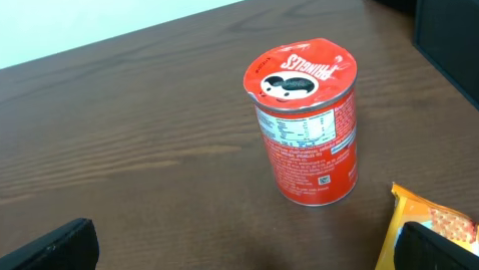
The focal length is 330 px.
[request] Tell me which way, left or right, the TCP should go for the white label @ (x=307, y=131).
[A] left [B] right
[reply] [B] right
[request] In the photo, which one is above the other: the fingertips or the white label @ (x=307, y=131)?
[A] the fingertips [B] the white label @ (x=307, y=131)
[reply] [B] the white label @ (x=307, y=131)
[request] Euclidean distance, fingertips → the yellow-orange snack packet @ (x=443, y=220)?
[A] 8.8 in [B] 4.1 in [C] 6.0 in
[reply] [C] 6.0 in
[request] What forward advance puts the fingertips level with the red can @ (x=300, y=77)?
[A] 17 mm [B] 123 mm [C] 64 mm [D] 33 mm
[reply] [B] 123 mm
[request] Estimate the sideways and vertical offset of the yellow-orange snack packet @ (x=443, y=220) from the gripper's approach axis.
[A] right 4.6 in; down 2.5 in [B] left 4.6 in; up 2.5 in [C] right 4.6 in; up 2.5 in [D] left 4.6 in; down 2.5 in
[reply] [A] right 4.6 in; down 2.5 in
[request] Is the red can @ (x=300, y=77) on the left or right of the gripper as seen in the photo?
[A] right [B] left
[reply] [A] right
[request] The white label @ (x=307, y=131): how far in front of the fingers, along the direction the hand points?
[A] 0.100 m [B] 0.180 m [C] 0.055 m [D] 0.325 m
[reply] [A] 0.100 m
